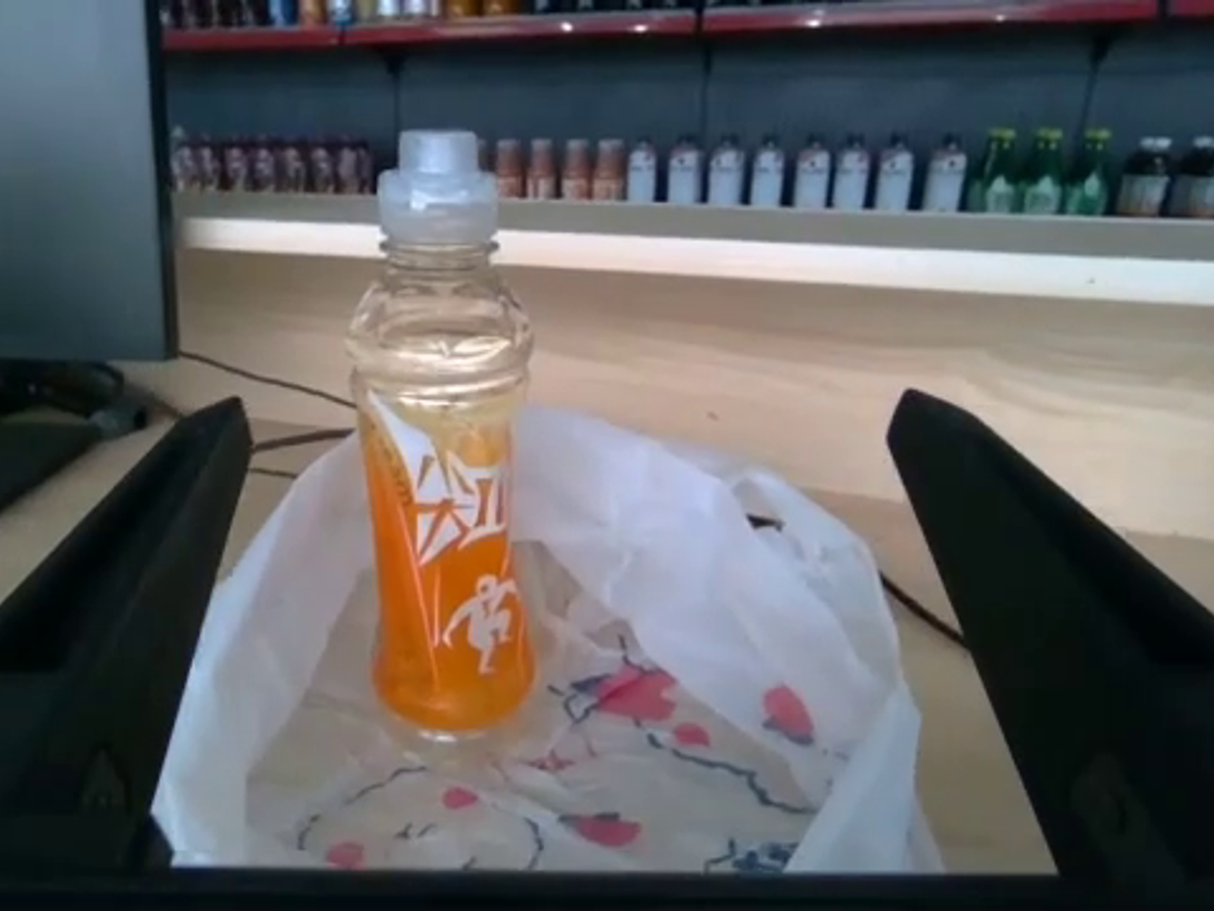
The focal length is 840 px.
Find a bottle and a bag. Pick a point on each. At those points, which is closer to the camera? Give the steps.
Bottle: pixel (436, 342), depth ≈ 27.4 cm
Bag: pixel (706, 750), depth ≈ 34.3 cm
Depths: 27.4 < 34.3
Answer: bottle
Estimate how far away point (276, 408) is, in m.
0.65
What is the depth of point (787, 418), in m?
0.54
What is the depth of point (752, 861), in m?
0.29
